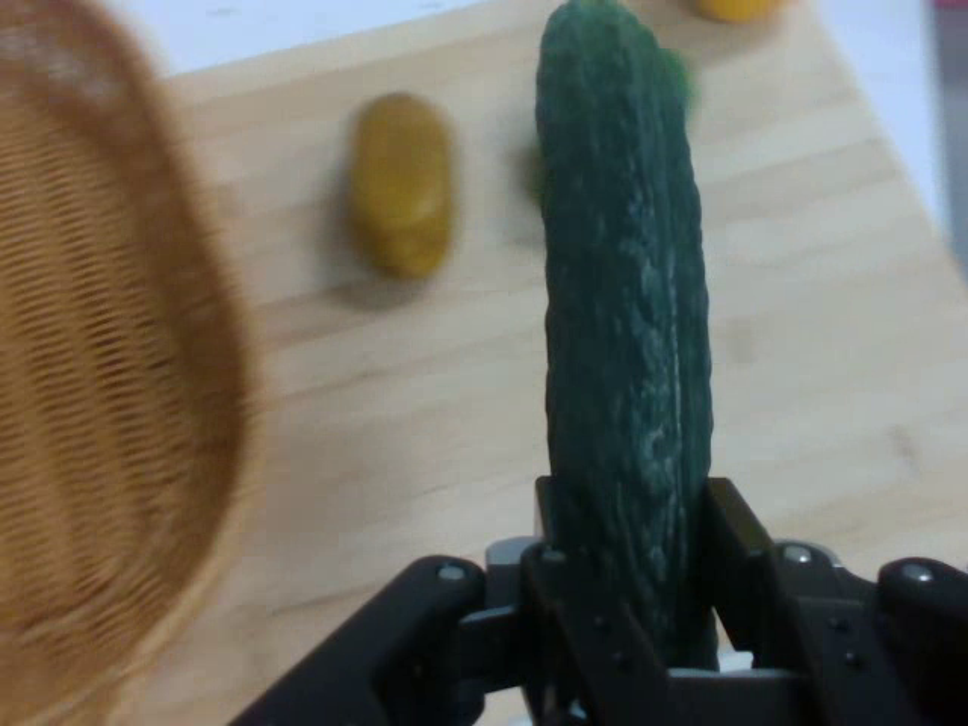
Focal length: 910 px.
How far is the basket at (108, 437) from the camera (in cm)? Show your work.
Real size ≈ 27.9 cm
Opposite edges: (128, 37), (128, 685)
Size in the image = 685 − 37 = 648 px
Depth = focal length × real size / size in the image = 910 × 27.9 / 648 = 39.2 cm
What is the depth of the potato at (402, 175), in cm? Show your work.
Real size ≈ 8.4 cm
Opposite edges: (402, 93), (402, 280)
Size in the image = 280 − 93 = 187 px
Depth = focal length × real size / size in the image = 910 × 8.4 / 187 = 40.9 cm
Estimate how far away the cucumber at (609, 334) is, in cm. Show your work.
Real size ≈ 2.9 cm
Opposite edges: (546, 337), (707, 331)
Size in the image = √((707 − 546)² + (337 − 331)²) = 161 px
Depth = focal length × real size / size in the image = 910 × 2.9 / 161 = 16.4 cm
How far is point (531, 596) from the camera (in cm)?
12.8
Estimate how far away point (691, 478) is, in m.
0.162
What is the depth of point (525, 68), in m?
0.486
